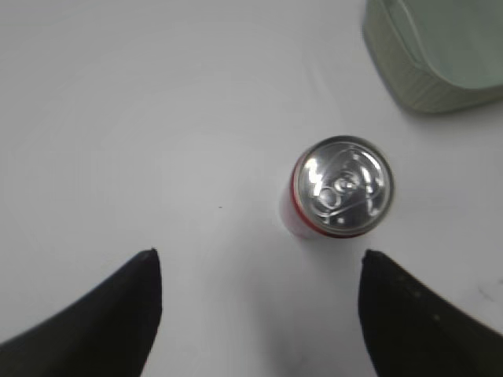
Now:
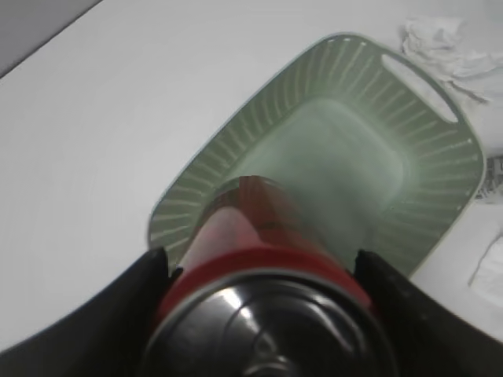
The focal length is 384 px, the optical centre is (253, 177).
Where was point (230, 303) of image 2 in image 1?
moved
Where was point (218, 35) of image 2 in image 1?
out of view
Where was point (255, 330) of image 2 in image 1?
moved
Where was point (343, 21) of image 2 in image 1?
out of view
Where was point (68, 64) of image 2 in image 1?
out of view
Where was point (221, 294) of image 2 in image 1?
moved
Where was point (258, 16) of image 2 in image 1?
out of view
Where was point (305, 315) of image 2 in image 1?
moved
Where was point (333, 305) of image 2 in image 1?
moved
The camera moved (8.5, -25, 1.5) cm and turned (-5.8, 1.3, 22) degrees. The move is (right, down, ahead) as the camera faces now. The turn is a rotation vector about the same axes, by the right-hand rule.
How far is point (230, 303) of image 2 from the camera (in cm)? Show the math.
Match in image 1: it moved, so can't triangulate
Depth ≈ 7.9 cm
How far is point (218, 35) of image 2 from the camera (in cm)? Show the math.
Match in image 1: out of view, so can't triangulate
Depth ≈ 35.1 cm
